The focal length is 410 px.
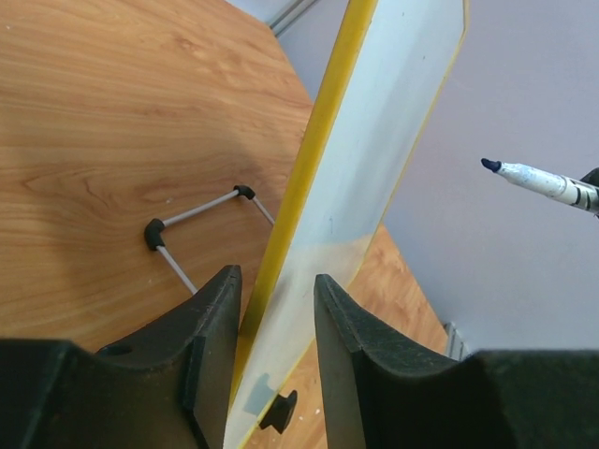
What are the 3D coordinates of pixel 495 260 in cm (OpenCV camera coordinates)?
(37.2, 6.9, 78.6)

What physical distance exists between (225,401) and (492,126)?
781 millimetres

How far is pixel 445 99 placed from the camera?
2.555 feet

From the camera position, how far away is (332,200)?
0.484ft

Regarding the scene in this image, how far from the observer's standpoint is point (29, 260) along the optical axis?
20.7cm

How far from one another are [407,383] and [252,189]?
38.9cm

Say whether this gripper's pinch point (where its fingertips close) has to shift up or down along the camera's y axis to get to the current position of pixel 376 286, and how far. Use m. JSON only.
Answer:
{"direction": "down", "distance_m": 0.071}

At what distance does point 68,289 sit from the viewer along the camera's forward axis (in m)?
0.218

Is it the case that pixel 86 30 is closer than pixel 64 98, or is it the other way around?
pixel 64 98

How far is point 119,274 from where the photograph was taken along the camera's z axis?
9.82 inches

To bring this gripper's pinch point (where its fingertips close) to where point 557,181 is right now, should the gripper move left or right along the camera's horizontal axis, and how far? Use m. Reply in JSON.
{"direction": "right", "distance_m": 0.105}

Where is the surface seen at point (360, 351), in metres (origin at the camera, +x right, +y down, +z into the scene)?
(0.011, 0.023, 0.075)

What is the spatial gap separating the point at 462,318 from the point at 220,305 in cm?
81.9

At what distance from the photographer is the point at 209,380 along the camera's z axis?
0.080 metres

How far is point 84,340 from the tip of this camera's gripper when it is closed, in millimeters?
132

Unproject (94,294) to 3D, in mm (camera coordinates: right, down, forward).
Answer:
(-120, 41, 229)

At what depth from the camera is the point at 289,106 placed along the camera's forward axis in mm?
680

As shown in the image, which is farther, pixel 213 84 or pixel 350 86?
pixel 213 84

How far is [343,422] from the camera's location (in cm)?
7.2

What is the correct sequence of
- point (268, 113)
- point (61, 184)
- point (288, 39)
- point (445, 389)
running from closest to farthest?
point (445, 389), point (61, 184), point (268, 113), point (288, 39)

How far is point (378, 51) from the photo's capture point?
0.118 meters

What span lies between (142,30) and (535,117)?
2.152 feet

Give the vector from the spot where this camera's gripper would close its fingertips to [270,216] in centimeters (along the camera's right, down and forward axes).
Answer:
(-2.3, -2.9, 28.8)

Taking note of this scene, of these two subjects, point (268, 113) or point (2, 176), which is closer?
point (2, 176)

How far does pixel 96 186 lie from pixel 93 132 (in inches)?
1.94

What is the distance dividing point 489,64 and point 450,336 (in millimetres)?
507

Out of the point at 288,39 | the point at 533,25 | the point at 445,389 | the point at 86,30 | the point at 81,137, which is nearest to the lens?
the point at 445,389
